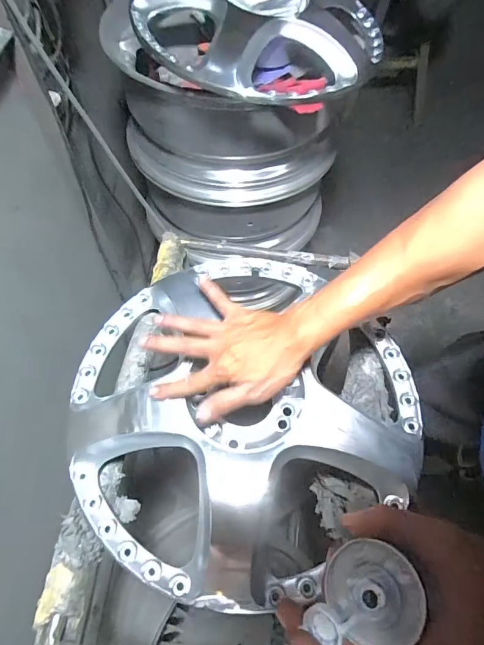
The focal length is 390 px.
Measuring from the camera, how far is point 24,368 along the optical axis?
0.78 m

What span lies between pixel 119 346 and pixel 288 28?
21.43 inches

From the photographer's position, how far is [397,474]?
0.43 m

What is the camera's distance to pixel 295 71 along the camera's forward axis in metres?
0.67

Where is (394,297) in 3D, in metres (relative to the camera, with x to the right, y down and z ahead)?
(0.152, -0.025, 0.385)

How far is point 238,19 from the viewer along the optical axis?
57.8 centimetres

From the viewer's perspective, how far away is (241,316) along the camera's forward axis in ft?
1.47

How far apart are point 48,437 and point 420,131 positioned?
1940 millimetres

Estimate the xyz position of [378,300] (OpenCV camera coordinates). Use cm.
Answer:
(13.7, -2.2, 38.6)

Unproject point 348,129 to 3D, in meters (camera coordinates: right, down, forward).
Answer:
(0.472, -0.858, 1.716)

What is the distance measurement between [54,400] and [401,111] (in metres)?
1.81

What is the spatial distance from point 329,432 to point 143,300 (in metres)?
0.32

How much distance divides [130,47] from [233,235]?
1.371 feet

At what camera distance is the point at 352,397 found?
52.6cm

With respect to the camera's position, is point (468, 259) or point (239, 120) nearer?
point (468, 259)

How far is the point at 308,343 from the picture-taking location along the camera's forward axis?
1.325ft

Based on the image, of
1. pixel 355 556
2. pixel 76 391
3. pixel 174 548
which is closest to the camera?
pixel 355 556

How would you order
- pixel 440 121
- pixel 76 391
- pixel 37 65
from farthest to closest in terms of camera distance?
pixel 440 121, pixel 37 65, pixel 76 391

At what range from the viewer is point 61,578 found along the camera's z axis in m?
0.41

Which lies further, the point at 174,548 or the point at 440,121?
the point at 440,121

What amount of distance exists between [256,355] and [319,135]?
1.891 ft

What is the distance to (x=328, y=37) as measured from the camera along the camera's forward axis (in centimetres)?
59.7

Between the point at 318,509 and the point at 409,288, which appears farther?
the point at 318,509
